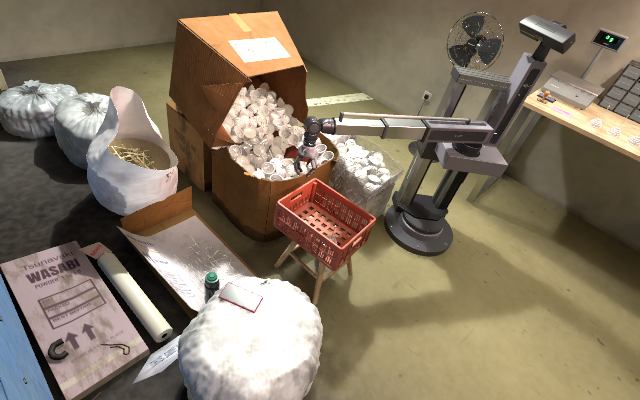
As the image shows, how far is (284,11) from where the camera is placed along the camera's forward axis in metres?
4.398

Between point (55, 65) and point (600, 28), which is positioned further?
point (55, 65)

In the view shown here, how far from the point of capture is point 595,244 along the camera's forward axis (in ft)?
9.296

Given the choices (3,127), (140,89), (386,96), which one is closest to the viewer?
(3,127)

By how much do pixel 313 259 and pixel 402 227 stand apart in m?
0.676

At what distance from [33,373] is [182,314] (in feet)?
2.513

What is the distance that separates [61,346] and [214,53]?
145.9 centimetres

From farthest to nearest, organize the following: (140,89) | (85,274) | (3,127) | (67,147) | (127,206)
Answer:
1. (140,89)
2. (3,127)
3. (67,147)
4. (127,206)
5. (85,274)

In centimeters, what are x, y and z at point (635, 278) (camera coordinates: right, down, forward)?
(225.9, 56.2, 262.7)

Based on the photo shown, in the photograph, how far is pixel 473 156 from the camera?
2001mm

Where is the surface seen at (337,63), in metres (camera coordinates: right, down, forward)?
(0.198, -1.547, 4.158)

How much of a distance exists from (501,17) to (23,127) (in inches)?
139.24

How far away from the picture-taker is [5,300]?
47.34 inches

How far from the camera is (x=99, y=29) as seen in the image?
3.497m

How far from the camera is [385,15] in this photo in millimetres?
3546

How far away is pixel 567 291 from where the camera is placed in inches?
94.43

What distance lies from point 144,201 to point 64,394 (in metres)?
0.933

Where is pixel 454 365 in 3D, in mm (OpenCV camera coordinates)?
(680, 837, 1855)

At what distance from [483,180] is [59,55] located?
12.681 ft

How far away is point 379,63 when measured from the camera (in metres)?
3.792

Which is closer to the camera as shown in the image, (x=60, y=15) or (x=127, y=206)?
(x=127, y=206)

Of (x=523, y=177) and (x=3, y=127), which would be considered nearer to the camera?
(x=3, y=127)

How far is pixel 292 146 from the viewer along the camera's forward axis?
85.51 inches
